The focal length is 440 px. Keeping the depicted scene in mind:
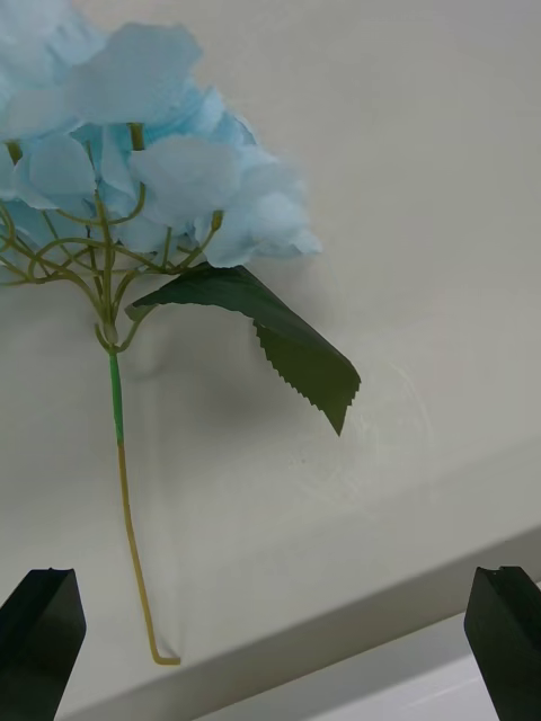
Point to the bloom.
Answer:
(135, 147)

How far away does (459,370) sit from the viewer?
0.705 ft

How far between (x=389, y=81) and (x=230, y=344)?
0.467 ft

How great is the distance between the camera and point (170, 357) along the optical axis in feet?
0.70

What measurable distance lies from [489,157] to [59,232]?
195 mm

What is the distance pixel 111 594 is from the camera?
0.737 ft

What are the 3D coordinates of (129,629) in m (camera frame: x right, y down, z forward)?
(-0.070, 0.138, 0.226)

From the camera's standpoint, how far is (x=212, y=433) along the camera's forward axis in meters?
0.22

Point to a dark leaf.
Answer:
[289,344]

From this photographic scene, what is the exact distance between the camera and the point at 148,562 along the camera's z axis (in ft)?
0.73

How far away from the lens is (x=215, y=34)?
0.657 feet

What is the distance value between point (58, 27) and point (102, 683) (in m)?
0.29

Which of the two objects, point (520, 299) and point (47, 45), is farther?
point (520, 299)

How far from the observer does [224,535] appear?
0.728ft

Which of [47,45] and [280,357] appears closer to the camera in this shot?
[47,45]

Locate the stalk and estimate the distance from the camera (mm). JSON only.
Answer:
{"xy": [131, 530], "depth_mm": 221}

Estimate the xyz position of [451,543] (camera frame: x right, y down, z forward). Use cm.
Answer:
(9.5, 9.2, 22.3)

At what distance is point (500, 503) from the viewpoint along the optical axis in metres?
0.22

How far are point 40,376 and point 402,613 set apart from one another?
21.8cm
